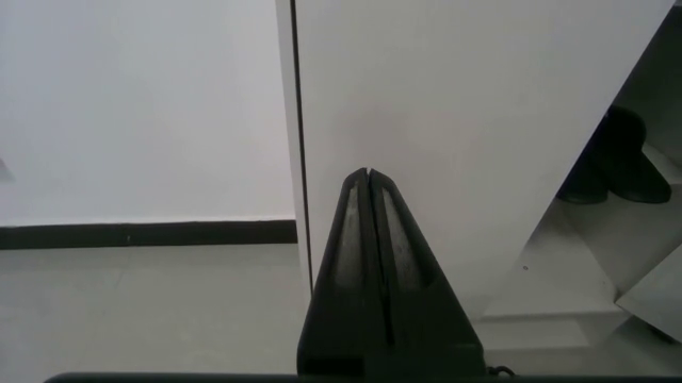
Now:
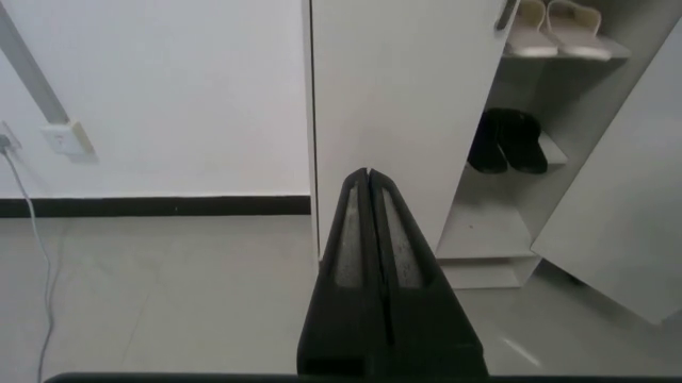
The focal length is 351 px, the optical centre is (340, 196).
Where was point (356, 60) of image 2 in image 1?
out of view
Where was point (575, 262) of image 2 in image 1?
out of view
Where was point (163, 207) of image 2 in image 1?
[109, 237]
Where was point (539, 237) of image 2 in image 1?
[637, 292]
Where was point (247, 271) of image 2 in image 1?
[215, 328]
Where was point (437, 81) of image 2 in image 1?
[532, 39]
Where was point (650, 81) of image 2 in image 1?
out of view
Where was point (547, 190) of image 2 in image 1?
[649, 223]
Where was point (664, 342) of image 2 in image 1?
out of view
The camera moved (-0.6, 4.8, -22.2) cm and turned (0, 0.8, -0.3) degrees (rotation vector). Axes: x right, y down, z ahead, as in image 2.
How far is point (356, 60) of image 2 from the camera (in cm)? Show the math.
Match in image 1: out of view, so can't triangulate
Depth by eye ≈ 41.0 cm
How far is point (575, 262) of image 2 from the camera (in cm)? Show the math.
Match in image 1: out of view, so can't triangulate
Depth by eye ≈ 66.4 cm
